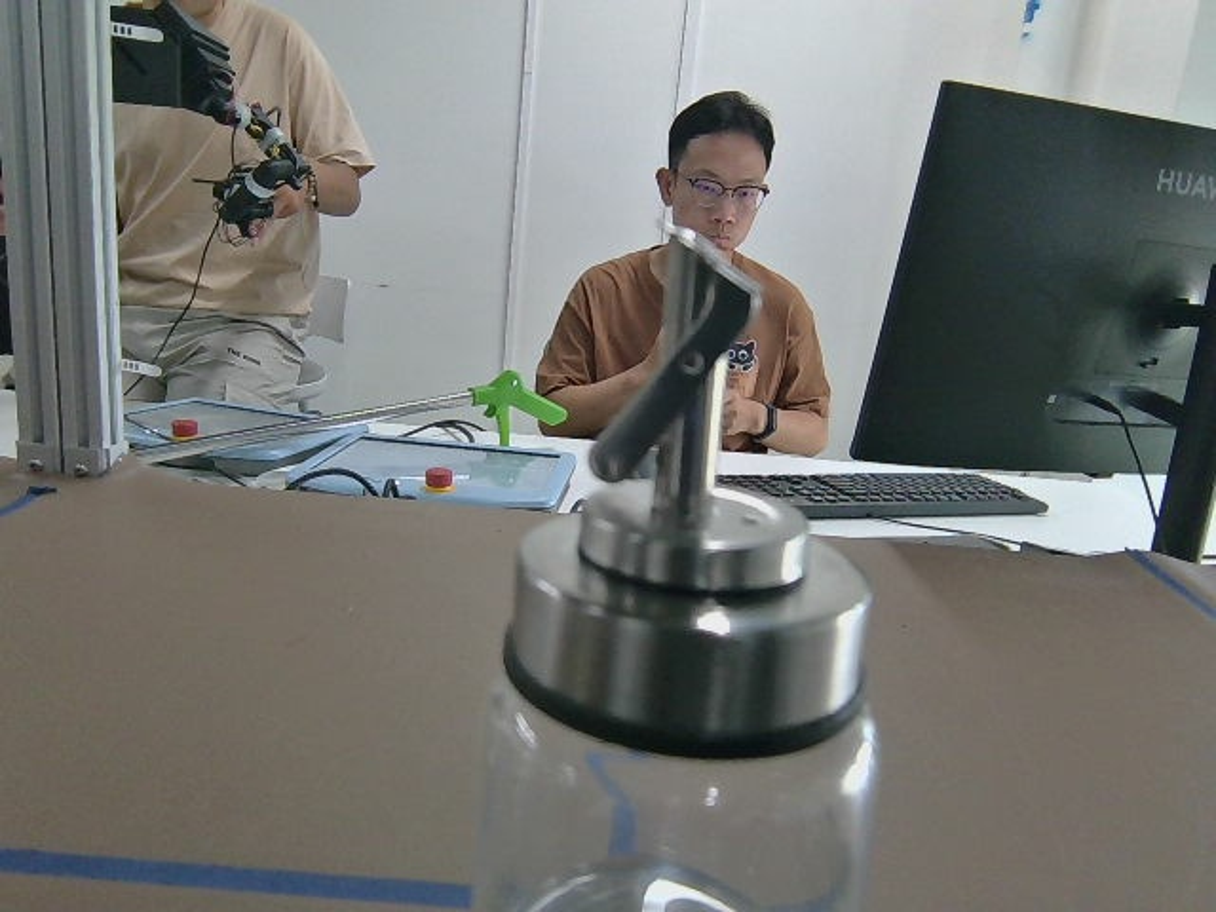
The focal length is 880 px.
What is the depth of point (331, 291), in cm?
195.8
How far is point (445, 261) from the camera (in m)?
2.488
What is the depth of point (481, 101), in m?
2.394
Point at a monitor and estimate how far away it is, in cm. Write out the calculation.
Position in the image: (1057, 255)
Opposite edges: (1007, 468), (1089, 107)
Size in pixels = √((1089 − 1007)² + (468 − 107)²) = 370 px
Real size ≈ 31.3 cm
Depth = focal length × real size ÷ size in pixels = 880 × 31.3 ÷ 370 = 74.4 cm
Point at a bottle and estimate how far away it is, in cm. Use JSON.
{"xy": [681, 741], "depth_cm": 10.6}
